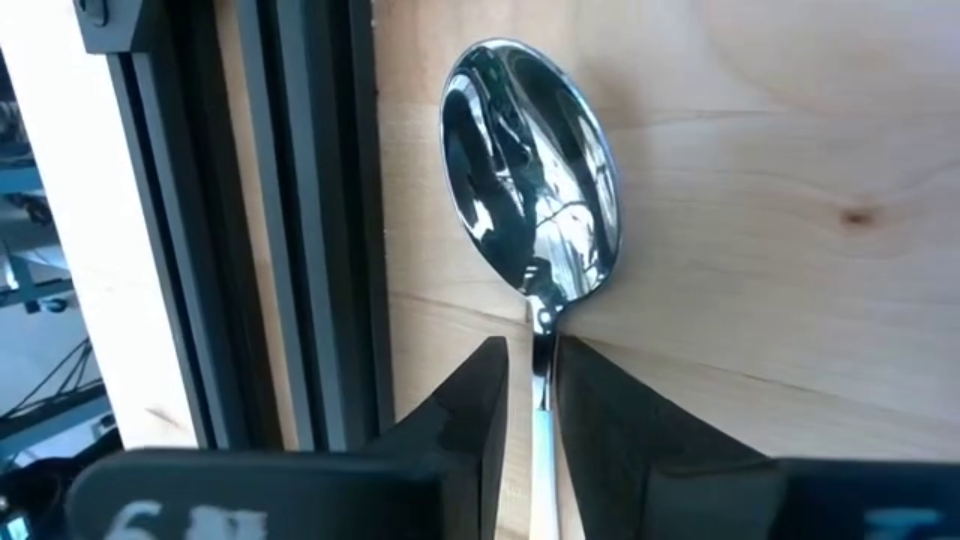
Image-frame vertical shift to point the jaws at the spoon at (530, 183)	up
